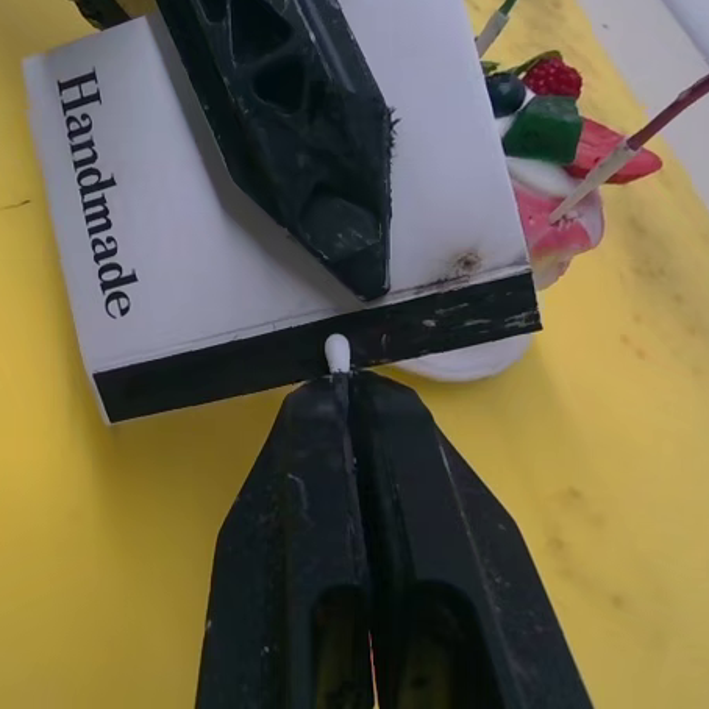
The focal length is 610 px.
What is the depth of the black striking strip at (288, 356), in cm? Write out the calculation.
Actual span ≈ 8.4 cm
Edge pixels: (102, 399), (534, 301)
Span in the image = sqrt((534 - 102)^2 + (399 - 301)^2) = 443 px
Depth = focal length * actual span / span in the image = 610 * 8.4 / 443 = 11.6 cm
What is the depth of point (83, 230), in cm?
12.1
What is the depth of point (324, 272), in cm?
11.3
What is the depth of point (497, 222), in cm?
10.6
